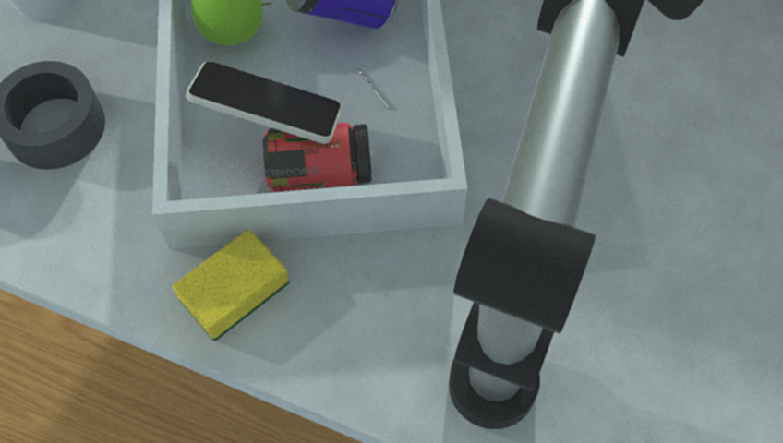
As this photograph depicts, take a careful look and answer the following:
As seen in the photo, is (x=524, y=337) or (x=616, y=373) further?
(x=616, y=373)

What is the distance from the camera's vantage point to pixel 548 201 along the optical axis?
0.563m

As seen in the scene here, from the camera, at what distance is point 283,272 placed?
35.55 inches

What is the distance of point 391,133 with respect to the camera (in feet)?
3.309

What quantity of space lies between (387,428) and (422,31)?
0.461 m

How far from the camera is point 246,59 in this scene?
1.055 meters

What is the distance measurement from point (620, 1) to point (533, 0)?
44.2cm

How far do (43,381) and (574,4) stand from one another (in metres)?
1.492

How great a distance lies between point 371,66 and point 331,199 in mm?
224

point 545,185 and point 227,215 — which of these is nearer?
point 545,185

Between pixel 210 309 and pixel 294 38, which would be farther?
pixel 294 38

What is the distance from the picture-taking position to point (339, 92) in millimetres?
1034

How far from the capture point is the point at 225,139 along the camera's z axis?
100.6 centimetres

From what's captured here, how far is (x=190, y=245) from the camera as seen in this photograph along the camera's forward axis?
947mm

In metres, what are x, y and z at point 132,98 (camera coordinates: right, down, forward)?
(-0.287, -0.137, 1.036)

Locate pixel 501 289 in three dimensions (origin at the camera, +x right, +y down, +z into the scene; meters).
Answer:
(0.064, 0.039, 0.541)

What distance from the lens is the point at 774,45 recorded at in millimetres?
1063

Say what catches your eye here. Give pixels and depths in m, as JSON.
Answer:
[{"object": "jar", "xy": [317, 160], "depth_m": 0.924}]
